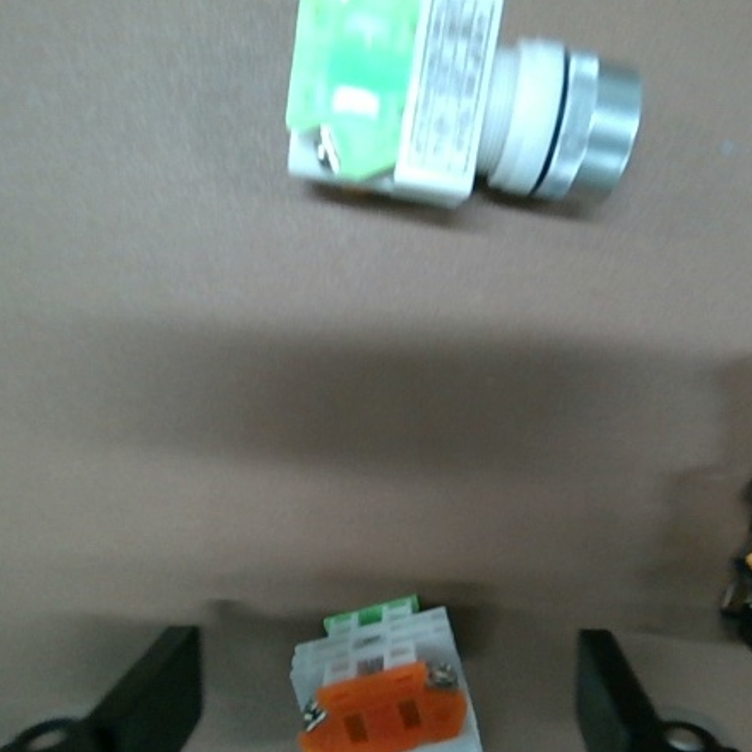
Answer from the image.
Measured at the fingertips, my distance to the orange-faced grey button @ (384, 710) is two centimetres.
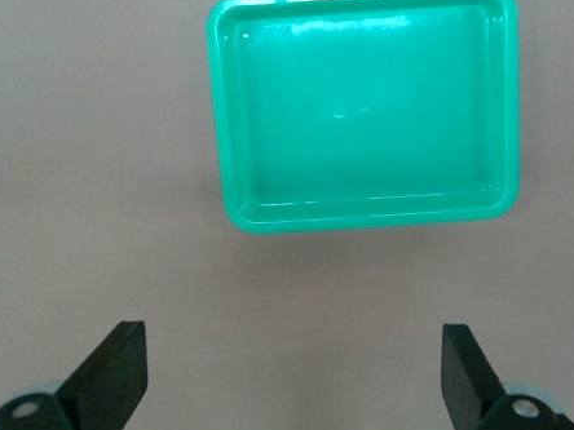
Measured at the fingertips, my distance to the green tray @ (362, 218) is forty centimetres.
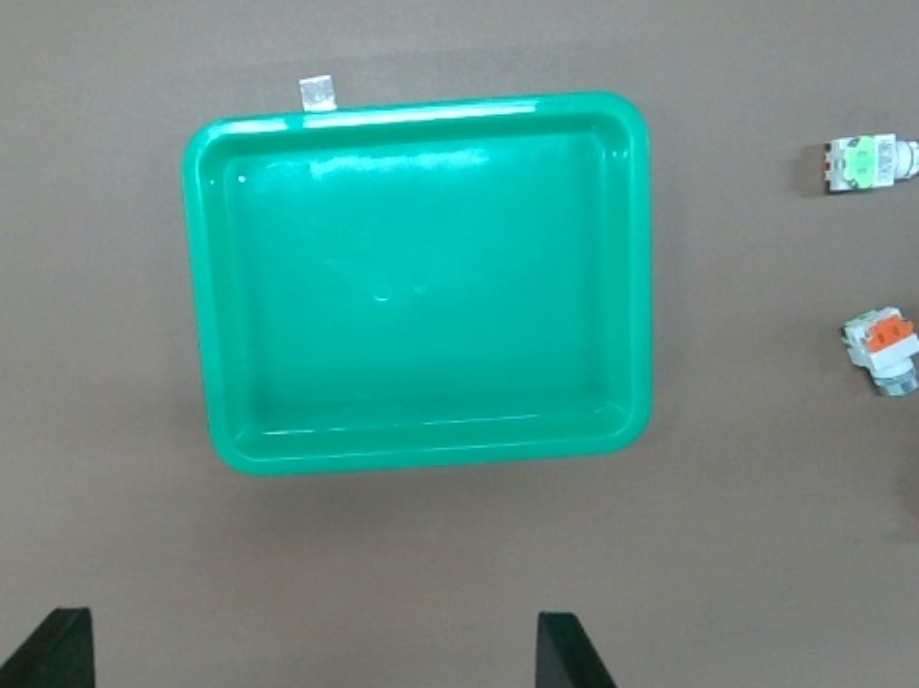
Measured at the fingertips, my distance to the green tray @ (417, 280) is forty-three centimetres.
